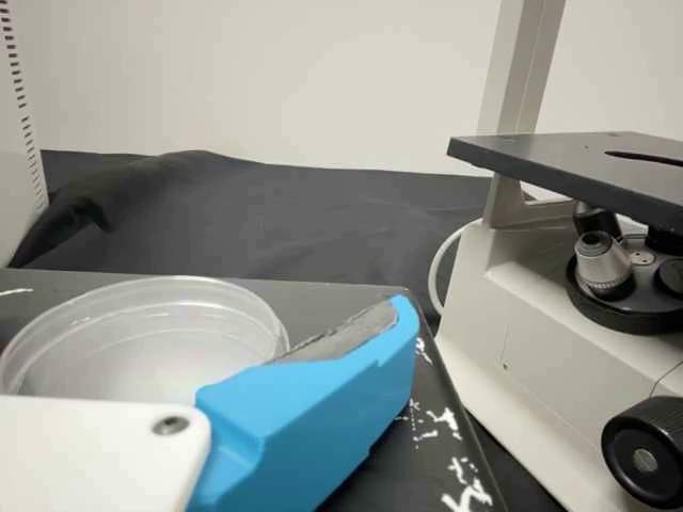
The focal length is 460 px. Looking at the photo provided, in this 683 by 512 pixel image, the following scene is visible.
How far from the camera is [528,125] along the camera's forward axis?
325 millimetres

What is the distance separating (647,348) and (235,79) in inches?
34.86

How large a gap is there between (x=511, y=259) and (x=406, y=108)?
0.667 m

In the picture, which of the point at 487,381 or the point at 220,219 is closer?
the point at 487,381

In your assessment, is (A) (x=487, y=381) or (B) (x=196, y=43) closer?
(A) (x=487, y=381)

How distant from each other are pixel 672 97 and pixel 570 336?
844mm

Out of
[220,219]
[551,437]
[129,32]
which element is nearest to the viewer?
[551,437]

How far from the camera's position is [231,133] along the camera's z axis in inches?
39.19

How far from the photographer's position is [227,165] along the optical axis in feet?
2.979

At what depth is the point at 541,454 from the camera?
11.34 inches

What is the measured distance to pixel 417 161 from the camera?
0.980m

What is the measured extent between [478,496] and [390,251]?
1.566ft

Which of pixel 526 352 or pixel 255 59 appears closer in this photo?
pixel 526 352

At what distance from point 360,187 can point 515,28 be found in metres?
0.524

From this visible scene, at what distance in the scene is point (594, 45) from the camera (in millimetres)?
846

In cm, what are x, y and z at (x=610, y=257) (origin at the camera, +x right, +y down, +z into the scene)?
(13.9, 0.0, 23.8)

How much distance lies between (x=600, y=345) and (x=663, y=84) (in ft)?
2.759

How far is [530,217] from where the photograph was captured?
0.334m

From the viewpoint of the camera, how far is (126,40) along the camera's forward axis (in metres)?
0.926

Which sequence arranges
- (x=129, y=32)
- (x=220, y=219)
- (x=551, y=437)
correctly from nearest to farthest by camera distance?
1. (x=551, y=437)
2. (x=220, y=219)
3. (x=129, y=32)

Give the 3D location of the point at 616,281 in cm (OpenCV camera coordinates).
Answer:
(14.6, 1.3, 24.6)

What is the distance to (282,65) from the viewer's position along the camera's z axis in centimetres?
92.1

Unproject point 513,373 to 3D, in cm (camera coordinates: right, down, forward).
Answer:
(12.0, 7.9, 31.7)
